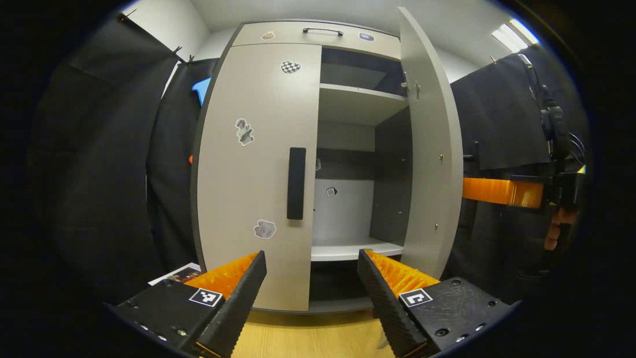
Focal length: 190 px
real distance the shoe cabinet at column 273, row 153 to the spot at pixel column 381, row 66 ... 44cm
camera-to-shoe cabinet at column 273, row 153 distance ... 35cm
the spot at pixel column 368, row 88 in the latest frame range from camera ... 62cm
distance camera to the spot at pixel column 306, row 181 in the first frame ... 35cm
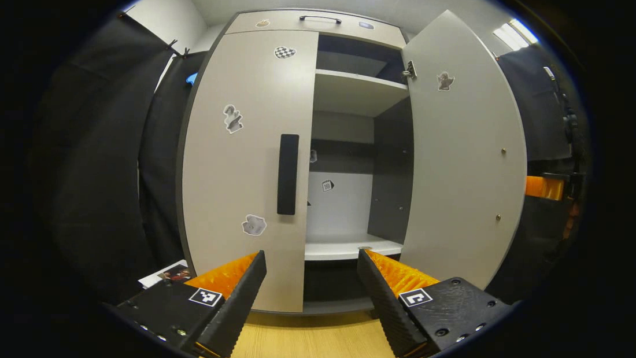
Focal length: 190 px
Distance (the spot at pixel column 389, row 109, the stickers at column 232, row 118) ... 46cm
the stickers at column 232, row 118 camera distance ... 30cm
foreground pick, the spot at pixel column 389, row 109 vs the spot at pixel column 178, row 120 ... the spot at pixel column 389, row 109
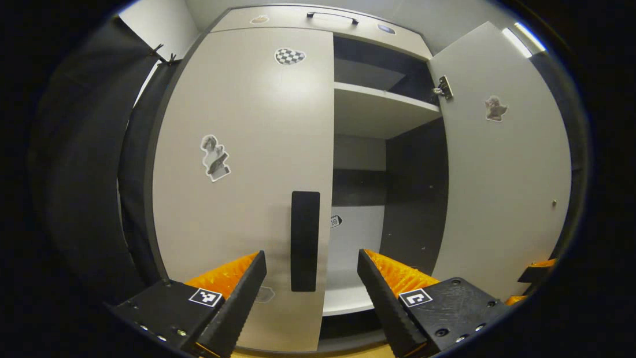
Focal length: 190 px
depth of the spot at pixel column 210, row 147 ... 20cm
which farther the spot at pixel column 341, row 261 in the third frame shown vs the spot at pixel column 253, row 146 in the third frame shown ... the spot at pixel column 341, row 261 in the third frame shown
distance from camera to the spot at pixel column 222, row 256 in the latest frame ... 20cm
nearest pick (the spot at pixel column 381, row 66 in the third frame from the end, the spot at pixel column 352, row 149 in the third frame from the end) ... the spot at pixel column 381, row 66 in the third frame from the end
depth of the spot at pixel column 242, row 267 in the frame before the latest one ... 11cm
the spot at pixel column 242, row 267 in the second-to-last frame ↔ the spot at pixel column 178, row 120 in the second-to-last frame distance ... 89cm
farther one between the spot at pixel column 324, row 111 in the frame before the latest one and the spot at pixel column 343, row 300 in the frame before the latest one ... the spot at pixel column 324, row 111 in the frame before the latest one
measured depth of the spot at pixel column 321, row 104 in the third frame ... 22cm
